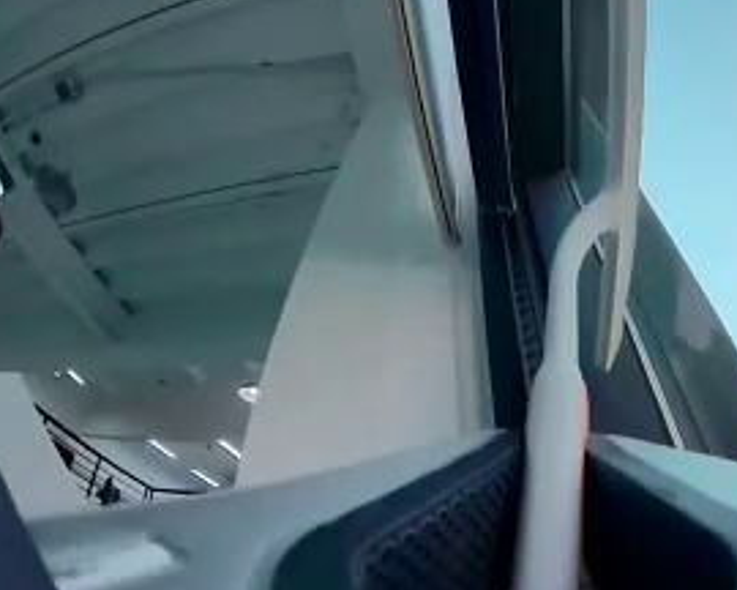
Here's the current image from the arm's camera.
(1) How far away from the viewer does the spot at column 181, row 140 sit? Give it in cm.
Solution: About 161.7 centimetres
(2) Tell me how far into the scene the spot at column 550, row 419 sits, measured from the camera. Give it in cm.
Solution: About 9.9 centimetres
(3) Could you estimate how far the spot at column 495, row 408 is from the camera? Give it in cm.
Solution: About 31.3 centimetres
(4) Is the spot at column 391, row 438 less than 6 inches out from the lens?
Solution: Nope
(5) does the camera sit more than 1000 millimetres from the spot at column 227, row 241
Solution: Yep
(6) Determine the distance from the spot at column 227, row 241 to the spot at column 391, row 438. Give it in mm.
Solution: About 1754 millimetres
